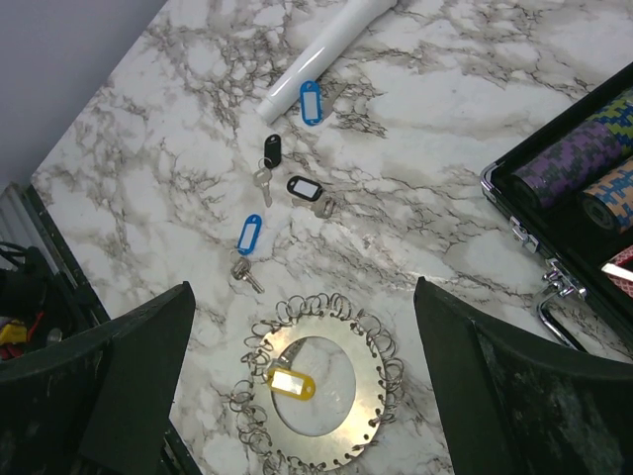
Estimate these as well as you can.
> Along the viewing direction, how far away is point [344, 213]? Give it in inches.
15.7 in
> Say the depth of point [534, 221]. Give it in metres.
0.284 m
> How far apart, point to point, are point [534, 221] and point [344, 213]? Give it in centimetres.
17.6 cm
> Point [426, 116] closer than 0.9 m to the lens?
Yep
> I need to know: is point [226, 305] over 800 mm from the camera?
Nope
